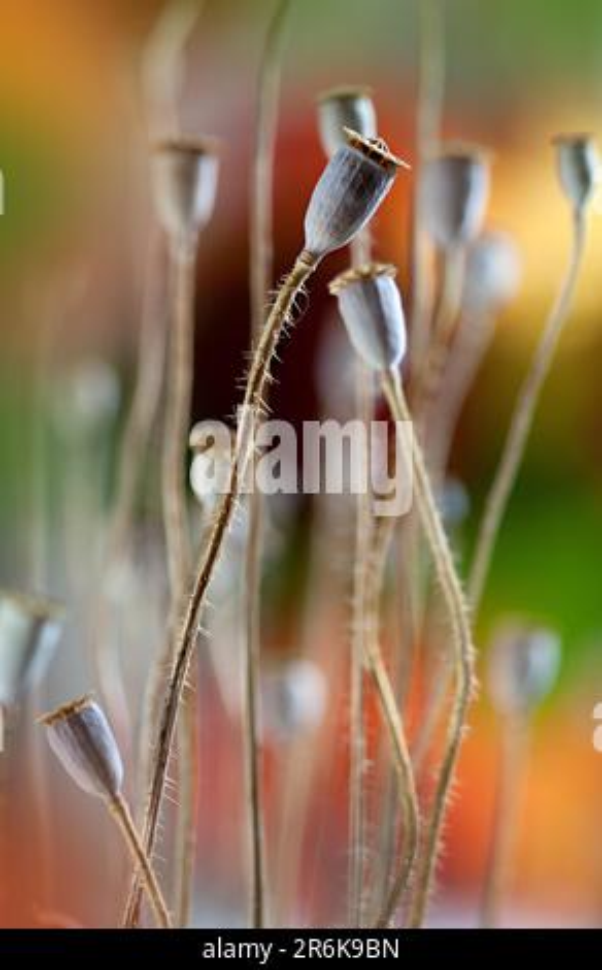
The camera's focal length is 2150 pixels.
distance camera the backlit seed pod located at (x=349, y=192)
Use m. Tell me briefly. About 0.261 m from the camera.
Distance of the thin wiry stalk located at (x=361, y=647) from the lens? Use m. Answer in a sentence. The depth is 0.308 m.
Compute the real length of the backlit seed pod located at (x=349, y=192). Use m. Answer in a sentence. It measures roughly 0.016 m.
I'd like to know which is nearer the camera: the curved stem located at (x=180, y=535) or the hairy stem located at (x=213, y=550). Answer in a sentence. The closer one is the hairy stem.
